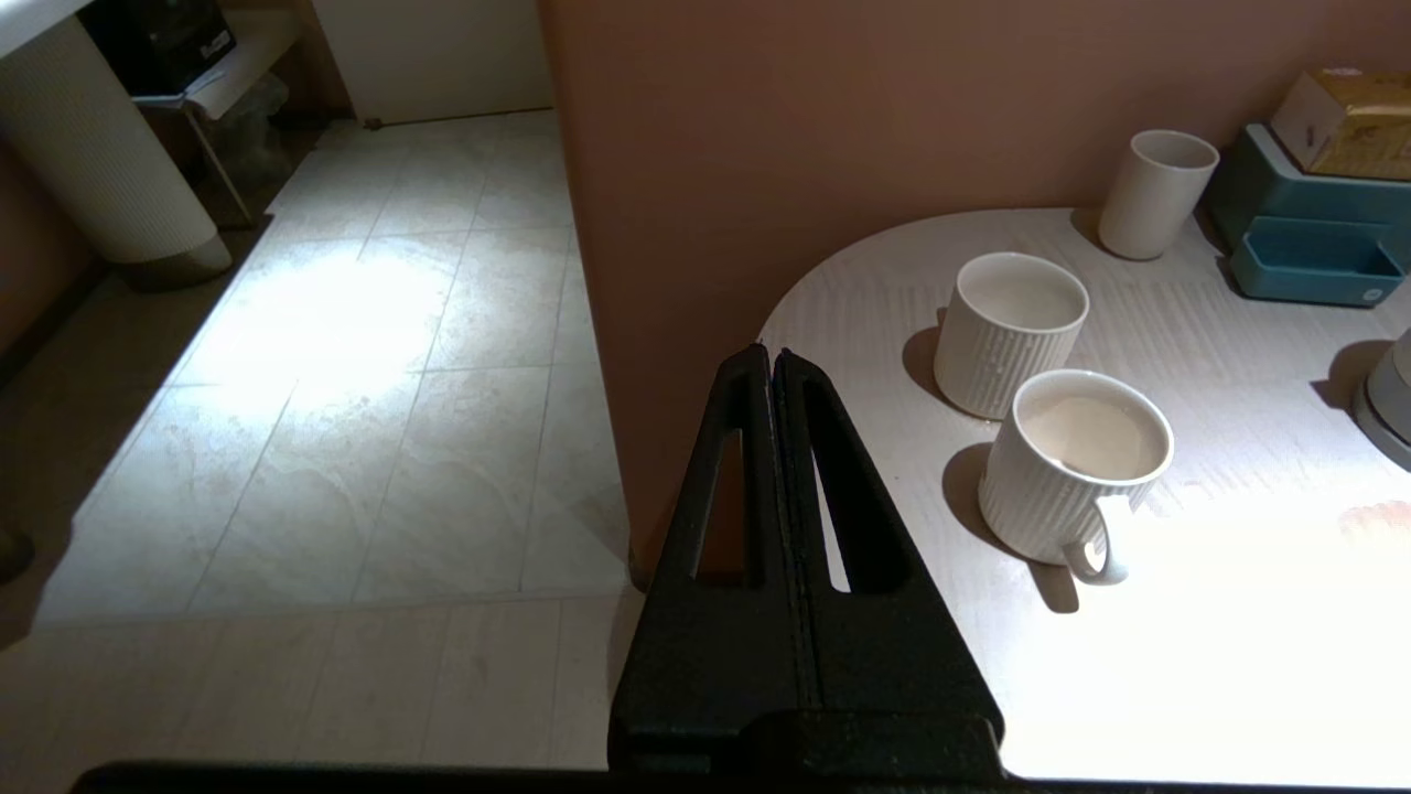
### Who is nearer to the camera, the handle @ (1115, 508) or the mug @ (1085, 444)?
the handle

### how big is the mug @ (1085, 444) lengthwise
approximately 12.4 cm

